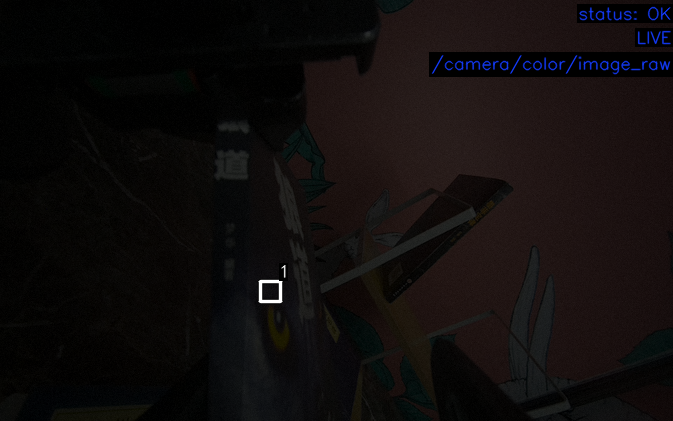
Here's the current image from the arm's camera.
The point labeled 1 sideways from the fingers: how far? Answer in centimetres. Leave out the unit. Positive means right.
-2.2

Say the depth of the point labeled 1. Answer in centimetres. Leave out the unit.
8.8

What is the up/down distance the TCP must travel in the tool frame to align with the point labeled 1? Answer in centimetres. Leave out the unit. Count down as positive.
-2.5

